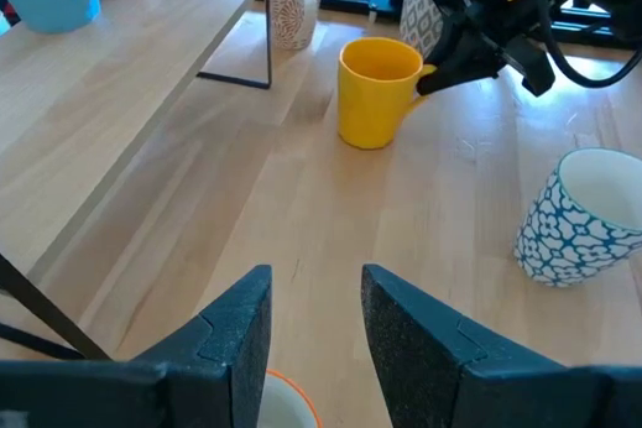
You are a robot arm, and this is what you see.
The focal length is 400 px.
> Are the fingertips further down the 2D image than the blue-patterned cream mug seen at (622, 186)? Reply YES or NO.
YES.
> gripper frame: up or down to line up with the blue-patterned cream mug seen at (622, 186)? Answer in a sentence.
In the tool frame, the vertical direction toward the blue-patterned cream mug seen at (622, 186) is down.
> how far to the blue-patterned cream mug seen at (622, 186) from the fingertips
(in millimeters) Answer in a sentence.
The distance from the fingertips to the blue-patterned cream mug seen at (622, 186) is 346 mm.
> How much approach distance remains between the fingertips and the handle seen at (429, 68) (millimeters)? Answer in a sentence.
Counting only the direction the gripper points, the handle seen at (429, 68) is ahead of the jaw tips by 364 mm.
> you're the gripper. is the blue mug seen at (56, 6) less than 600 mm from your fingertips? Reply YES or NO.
YES
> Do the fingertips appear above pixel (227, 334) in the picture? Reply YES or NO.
YES.
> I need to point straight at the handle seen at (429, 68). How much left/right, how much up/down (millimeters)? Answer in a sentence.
The end effector points straight at the handle seen at (429, 68) after shifting 153 mm right and 52 mm up.
